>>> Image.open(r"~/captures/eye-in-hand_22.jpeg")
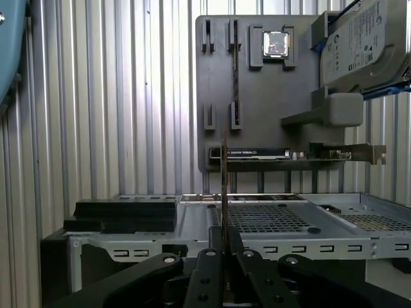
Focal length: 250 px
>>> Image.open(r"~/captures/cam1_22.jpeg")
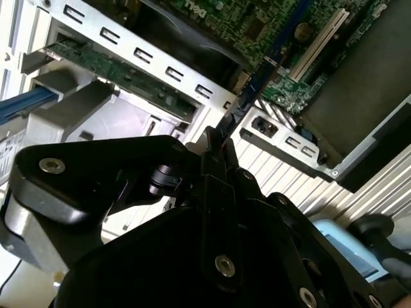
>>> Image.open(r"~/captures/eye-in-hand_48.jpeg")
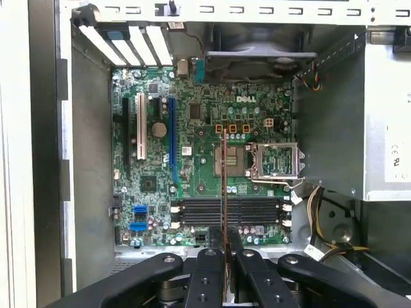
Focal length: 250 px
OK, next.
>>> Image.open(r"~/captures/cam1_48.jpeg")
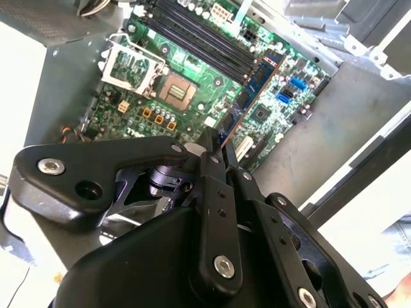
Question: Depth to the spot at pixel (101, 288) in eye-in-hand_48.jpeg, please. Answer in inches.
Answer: 3.5in

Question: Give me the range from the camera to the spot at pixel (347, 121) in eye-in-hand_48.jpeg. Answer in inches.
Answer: 9.2in

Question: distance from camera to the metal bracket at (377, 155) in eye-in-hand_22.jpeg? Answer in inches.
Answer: 9.4in

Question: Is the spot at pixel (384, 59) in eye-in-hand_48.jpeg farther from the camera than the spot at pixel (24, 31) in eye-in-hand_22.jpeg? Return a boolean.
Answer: false

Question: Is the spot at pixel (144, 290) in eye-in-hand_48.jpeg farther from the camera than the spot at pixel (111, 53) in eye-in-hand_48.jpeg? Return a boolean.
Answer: false

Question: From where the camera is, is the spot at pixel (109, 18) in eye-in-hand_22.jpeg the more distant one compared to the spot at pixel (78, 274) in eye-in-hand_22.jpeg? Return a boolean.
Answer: true

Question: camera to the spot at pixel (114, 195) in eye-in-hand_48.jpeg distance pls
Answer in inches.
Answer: 13.3in

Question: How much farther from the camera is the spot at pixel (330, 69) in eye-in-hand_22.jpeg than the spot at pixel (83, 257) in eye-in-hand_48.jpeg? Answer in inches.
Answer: 2.2in

